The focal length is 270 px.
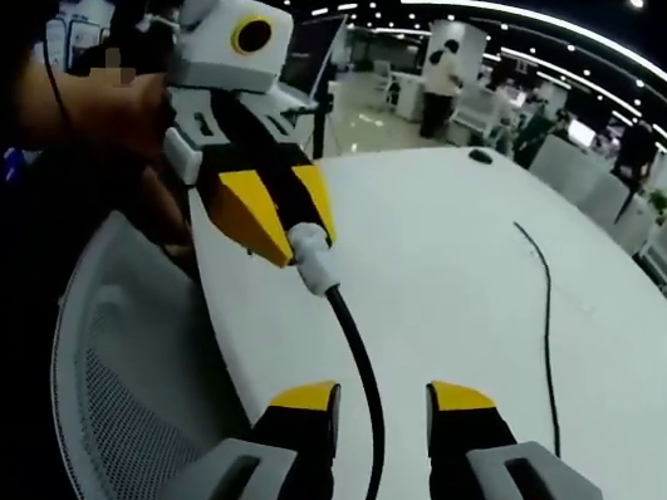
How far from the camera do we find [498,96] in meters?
2.012

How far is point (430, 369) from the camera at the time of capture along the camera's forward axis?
286 mm

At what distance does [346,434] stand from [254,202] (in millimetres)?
245

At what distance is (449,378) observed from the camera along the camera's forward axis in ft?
0.904

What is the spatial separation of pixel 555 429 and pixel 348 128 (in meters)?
3.554

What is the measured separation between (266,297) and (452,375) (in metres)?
0.264

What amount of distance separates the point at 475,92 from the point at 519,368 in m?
2.968

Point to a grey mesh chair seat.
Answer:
(123,410)

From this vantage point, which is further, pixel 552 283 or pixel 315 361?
pixel 552 283

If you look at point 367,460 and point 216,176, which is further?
point 367,460

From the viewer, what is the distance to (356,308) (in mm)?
350

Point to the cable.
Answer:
(363, 377)

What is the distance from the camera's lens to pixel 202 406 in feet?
0.758

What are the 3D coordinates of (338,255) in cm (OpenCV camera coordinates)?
(0.8, 0.9, 42.2)

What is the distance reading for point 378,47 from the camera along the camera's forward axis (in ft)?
14.657

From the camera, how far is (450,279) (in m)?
0.400

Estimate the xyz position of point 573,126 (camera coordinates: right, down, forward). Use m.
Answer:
(2.760, -1.537, 1.916)

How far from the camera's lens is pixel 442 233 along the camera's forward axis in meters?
0.489

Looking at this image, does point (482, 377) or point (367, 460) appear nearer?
point (367, 460)
